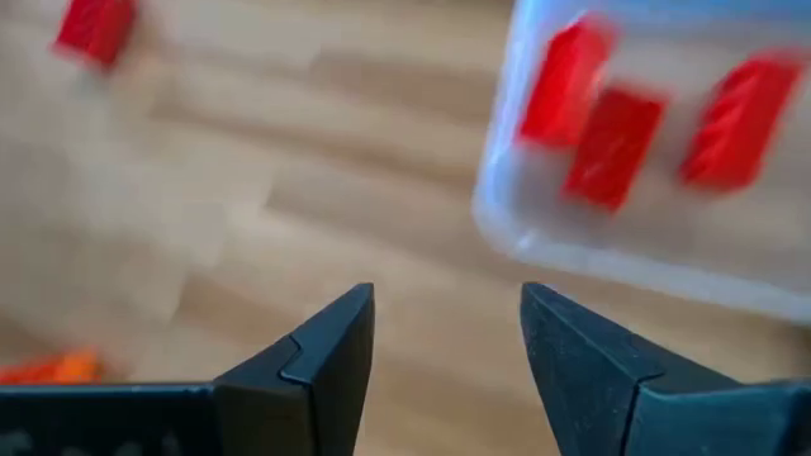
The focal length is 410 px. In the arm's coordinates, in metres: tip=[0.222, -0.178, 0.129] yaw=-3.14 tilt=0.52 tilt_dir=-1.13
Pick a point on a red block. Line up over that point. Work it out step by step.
Red block: pixel (626, 114)
Going straight down, the gripper lands at: (486, 282)
Error right in the image: about 0.075 m
Error up in the image: about 0.088 m
Image right, in the arm's axes = (cos(yaw), sin(yaw)) = (cos(-3.14), sin(-3.14)) = (-1.000, -0.002)
Image up, in the arm's axes = (-sin(yaw), cos(yaw)) = (0.002, -1.000)
Move = error right * image right + error up * image up = 0.075 * (-1.000, -0.002) + 0.088 * (0.002, -1.000) = (-0.075, -0.088) m
New position = tip + move = (0.222, -0.178) + (-0.075, -0.088) = (0.147, -0.266) m
Length of the move = sqrt((-0.075)^2 + (-0.088)^2) = 0.116 m
Lined up before the move (within 0.02 m)? 0.116 >= 0.02, so no
